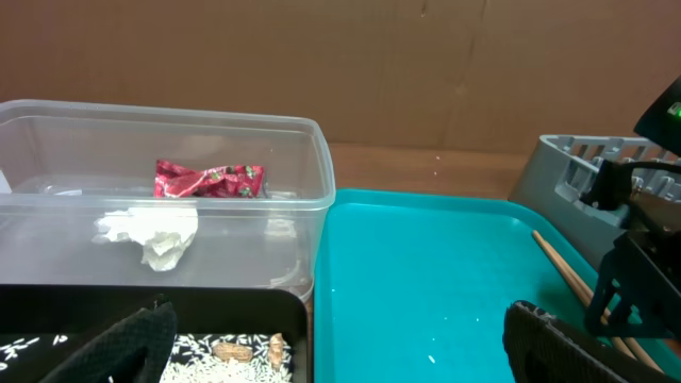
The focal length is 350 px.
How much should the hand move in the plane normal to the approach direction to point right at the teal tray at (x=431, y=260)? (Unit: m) Right 0.098m / down 0.158m.
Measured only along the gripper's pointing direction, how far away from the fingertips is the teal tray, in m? Approx. 0.233m.
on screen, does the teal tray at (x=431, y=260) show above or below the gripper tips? Above.
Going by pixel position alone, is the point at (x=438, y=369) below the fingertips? Yes.
